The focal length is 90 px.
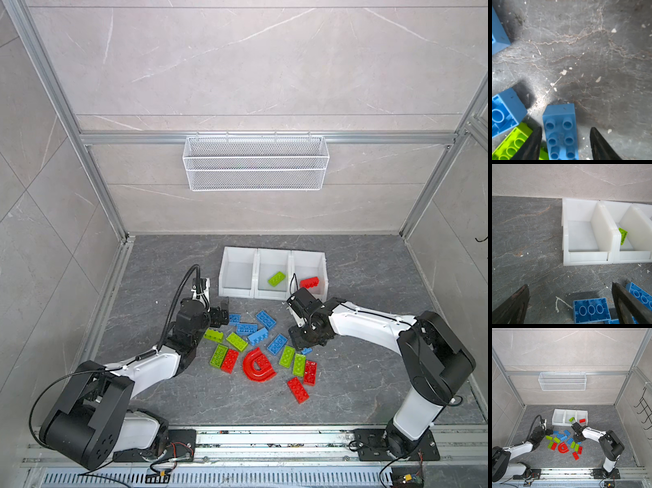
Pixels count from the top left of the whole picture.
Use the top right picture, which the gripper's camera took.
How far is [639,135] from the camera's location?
0.114 metres

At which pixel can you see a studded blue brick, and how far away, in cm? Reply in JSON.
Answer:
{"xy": [560, 131], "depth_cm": 8.5}

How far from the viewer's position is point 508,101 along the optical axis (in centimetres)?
7.9

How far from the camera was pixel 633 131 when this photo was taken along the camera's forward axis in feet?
0.367

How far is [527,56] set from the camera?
0.292ft

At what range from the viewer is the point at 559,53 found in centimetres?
8.9

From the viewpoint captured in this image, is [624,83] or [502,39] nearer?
[502,39]

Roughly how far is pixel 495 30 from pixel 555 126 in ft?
0.301

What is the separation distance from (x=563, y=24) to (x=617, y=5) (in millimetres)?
51

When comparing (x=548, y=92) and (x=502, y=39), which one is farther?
(x=548, y=92)

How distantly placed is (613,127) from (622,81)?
0.053m

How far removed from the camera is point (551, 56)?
9.0 cm

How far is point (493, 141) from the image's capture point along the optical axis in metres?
0.110

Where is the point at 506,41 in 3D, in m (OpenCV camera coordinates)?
(-0.058, -0.032, 0.075)

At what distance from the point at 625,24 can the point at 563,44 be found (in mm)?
59

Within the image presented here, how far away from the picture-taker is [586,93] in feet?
0.327

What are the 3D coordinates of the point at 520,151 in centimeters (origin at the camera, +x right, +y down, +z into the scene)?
(-3.6, 4.6, 6.0)
